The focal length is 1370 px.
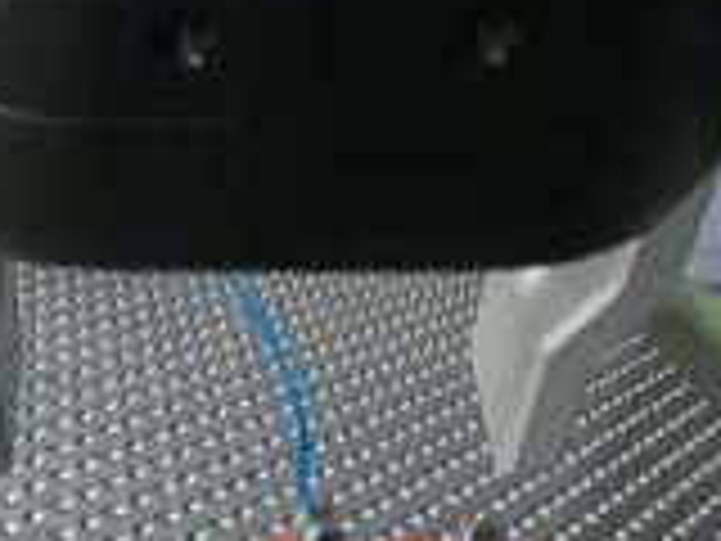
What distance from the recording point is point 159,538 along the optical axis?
1.571 feet

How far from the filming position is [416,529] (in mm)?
533

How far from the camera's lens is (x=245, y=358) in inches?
25.23

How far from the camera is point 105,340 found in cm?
61.9

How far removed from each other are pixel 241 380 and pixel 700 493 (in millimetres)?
208

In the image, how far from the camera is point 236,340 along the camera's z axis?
0.656m

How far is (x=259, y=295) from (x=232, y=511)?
219 millimetres

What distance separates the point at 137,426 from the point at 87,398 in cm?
2.7

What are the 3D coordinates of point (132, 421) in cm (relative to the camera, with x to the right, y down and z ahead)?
(-9.3, 6.2, 55.5)

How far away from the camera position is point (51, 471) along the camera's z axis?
50.3 cm

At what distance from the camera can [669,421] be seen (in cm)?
69.4

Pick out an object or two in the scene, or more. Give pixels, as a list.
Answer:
- blue cable [299,444]

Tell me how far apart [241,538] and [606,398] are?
0.267 m

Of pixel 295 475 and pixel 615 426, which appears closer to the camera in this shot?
pixel 295 475

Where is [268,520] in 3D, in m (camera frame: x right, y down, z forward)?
(-0.034, 0.094, 0.511)

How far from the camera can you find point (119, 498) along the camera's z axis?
0.497 meters
